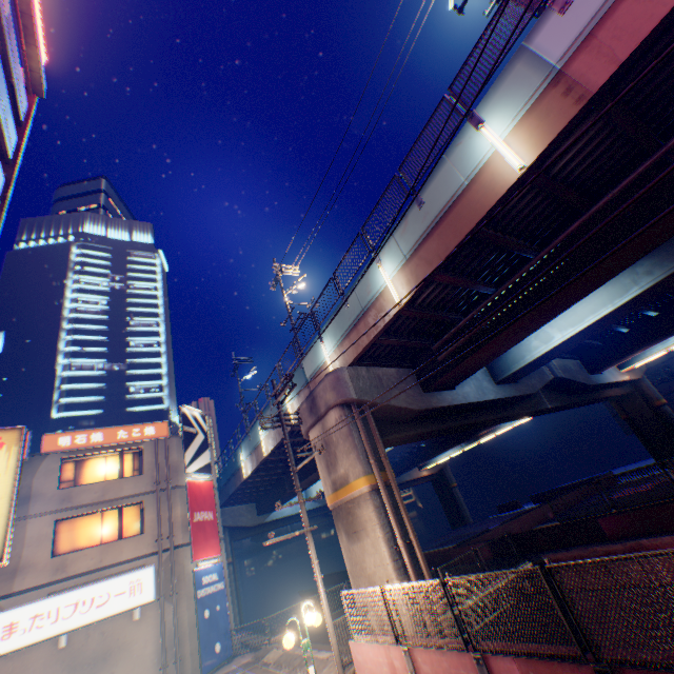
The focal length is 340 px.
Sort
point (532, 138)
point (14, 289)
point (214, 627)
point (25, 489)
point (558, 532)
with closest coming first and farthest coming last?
point (532, 138) < point (558, 532) < point (25, 489) < point (214, 627) < point (14, 289)

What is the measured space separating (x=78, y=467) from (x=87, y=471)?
1.74 feet

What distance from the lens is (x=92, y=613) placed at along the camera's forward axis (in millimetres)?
14828

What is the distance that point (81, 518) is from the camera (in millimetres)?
17078

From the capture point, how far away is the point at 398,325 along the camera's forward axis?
13.2 metres

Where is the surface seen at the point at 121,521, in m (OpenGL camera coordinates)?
(-11.08, -9.51, -17.34)

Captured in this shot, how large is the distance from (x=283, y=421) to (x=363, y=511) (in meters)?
4.46

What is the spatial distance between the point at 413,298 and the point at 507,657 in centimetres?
869

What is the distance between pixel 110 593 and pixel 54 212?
280 feet

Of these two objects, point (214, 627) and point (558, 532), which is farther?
point (214, 627)

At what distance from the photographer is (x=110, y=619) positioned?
15.1m

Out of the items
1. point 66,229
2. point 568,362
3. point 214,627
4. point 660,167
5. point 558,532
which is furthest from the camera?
point 66,229

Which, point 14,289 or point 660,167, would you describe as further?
point 14,289

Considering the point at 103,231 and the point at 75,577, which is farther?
the point at 103,231

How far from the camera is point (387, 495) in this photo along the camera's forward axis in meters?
11.6

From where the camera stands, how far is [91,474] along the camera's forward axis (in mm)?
18281

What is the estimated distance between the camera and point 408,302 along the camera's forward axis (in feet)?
37.1

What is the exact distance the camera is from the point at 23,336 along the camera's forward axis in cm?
4559

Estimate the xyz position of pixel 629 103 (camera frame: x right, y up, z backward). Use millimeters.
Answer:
(6561, 5237, -7566)

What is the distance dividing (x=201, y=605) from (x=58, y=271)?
56.9m

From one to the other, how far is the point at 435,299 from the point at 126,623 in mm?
19679

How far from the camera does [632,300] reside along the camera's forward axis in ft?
44.3

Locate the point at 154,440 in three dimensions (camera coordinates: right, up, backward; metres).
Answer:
(-10.89, -6.18, -20.08)
